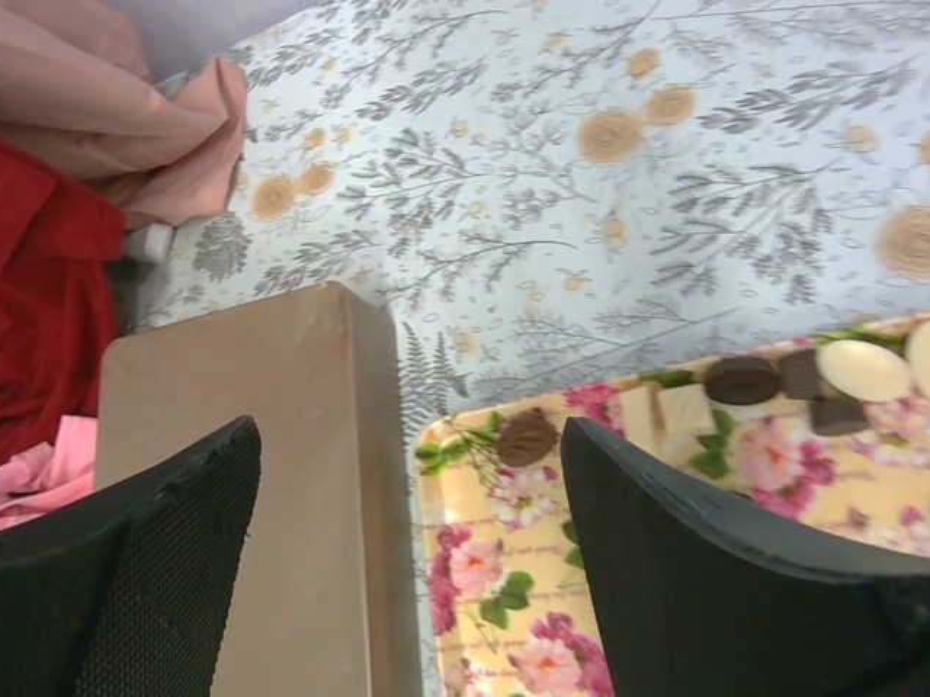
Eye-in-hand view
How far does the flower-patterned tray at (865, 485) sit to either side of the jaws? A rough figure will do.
Probably 22 cm to the right.
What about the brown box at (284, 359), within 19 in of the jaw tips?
yes
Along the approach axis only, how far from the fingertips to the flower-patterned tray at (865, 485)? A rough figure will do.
Roughly 6 cm.
